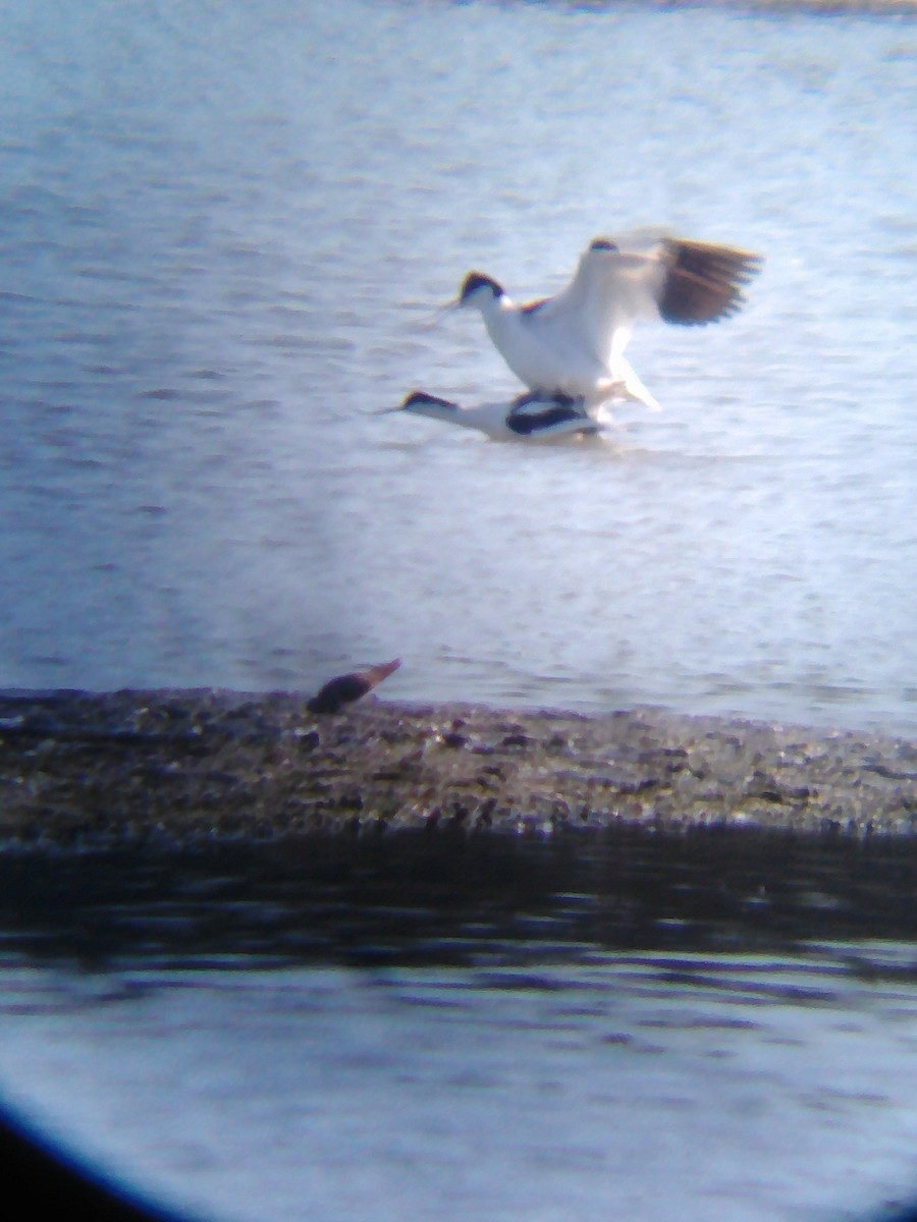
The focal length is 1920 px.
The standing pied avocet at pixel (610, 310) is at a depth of 8.5 feet.
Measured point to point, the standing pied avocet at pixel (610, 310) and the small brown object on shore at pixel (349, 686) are 2.1 feet apart.
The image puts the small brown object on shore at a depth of 7.6 feet.
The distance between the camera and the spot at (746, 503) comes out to 7.8 feet.
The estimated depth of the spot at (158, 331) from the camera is 7.6 feet.
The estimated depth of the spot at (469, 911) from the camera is 7.0 feet.
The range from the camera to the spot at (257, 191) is 7.6 feet.
